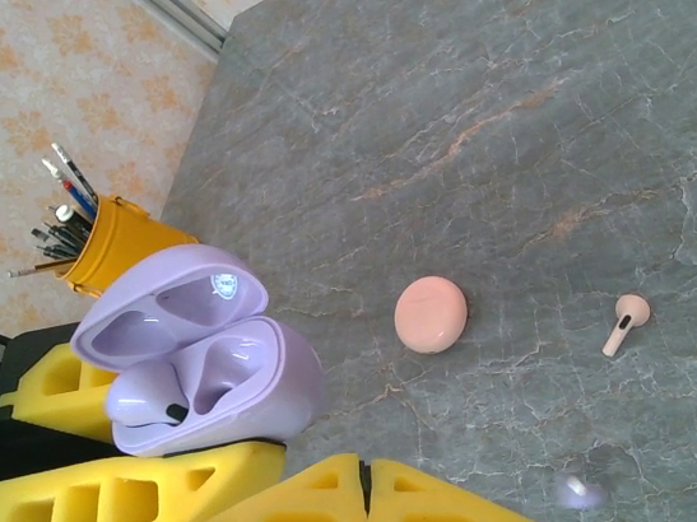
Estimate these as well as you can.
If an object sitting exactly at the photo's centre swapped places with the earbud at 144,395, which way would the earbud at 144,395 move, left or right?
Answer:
right
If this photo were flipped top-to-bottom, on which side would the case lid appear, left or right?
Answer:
left
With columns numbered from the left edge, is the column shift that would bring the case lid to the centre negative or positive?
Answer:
positive
